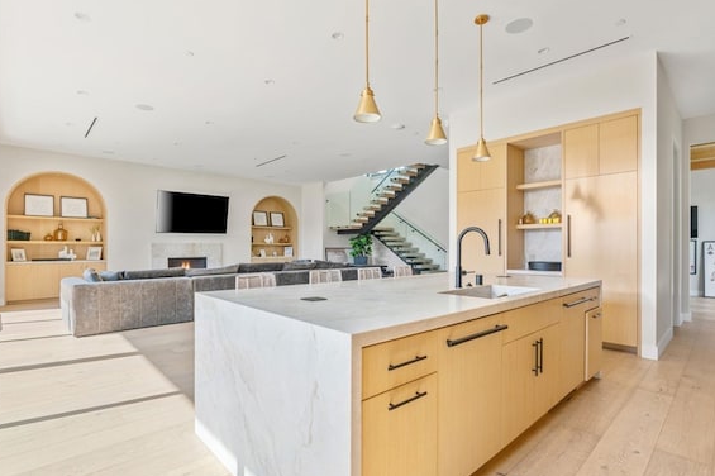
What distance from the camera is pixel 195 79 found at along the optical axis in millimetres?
4543

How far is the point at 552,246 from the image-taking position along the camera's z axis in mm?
5031

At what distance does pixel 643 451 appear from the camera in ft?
6.79

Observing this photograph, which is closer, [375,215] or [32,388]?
[32,388]

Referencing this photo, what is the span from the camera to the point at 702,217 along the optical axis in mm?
8466

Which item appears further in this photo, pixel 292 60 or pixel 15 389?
pixel 292 60

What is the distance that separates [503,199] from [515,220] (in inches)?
14.8

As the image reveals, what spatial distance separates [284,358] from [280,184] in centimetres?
1065

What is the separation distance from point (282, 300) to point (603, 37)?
380cm

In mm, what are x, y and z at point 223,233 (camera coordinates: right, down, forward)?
(-3564, -112, 10451)

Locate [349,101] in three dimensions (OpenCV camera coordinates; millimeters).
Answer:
(-99, -1821, 5263)

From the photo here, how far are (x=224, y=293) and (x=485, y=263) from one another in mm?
3935

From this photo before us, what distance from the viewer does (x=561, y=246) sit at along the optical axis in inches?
192

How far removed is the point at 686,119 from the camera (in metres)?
5.78

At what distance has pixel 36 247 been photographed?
828 centimetres

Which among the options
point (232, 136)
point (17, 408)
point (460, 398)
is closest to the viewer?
point (460, 398)

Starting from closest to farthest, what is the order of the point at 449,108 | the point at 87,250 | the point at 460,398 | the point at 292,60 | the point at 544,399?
the point at 460,398 < the point at 544,399 < the point at 292,60 < the point at 449,108 < the point at 87,250

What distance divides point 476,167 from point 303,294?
12.8ft

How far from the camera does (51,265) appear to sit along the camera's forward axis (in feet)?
26.6

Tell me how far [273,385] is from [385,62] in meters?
3.58

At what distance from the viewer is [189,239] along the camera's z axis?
32.6 ft

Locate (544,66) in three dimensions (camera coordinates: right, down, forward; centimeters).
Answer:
(201, -184, 418)

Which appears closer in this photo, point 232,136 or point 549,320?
point 549,320
